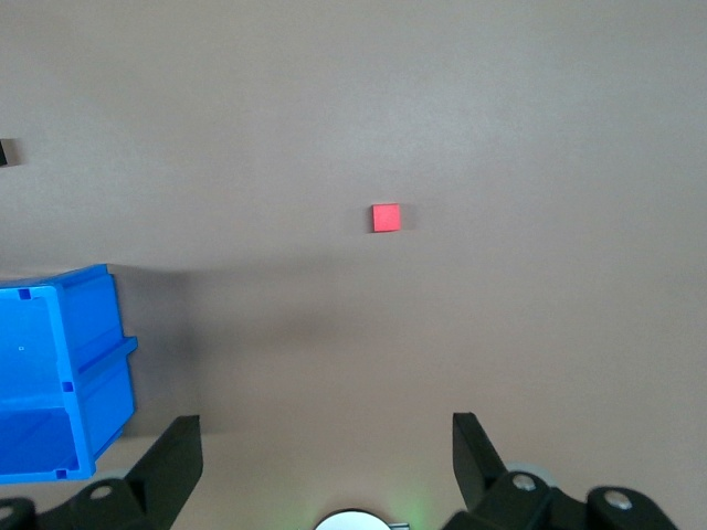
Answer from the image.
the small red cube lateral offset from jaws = Right 6 cm.
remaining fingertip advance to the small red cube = 43 cm.
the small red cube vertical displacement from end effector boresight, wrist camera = Up 8 cm.
